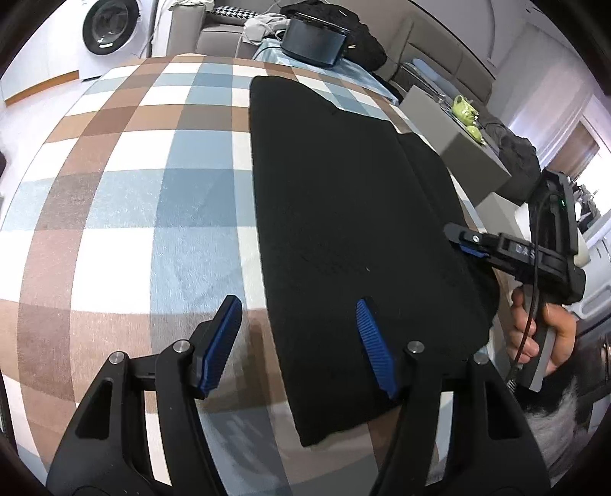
The point at (x=151, y=126) vs the point at (x=160, y=209): is the first one farther from the camera? Answer yes or no.
Answer: Yes
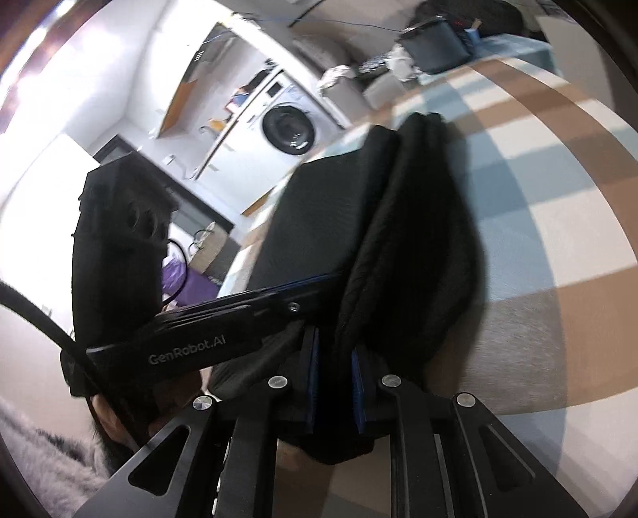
The point at (x=467, y=289) vs the point at (x=445, y=411): is the first one farther from the camera? Answer yes or no.
Answer: Yes
